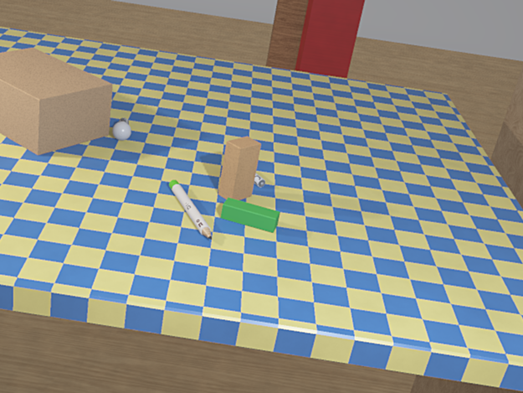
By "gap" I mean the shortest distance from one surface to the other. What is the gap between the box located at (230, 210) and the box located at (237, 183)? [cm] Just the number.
2.1
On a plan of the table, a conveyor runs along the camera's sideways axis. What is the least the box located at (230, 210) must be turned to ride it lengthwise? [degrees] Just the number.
15
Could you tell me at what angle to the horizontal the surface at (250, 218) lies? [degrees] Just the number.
90
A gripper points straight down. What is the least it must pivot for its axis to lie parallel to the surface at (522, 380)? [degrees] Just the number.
0
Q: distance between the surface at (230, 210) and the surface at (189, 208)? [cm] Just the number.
4.3
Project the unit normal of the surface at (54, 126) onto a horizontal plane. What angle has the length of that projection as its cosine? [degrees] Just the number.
0
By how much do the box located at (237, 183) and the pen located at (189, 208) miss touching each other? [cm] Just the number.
4.1
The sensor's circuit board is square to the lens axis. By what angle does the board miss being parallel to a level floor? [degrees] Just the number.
64
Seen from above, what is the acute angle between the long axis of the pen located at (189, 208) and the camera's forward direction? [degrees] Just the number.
29
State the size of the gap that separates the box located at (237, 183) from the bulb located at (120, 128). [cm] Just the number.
16.0
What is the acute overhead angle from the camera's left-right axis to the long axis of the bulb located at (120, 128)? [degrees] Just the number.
85
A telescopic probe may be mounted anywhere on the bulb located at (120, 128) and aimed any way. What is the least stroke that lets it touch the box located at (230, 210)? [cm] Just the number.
19.2
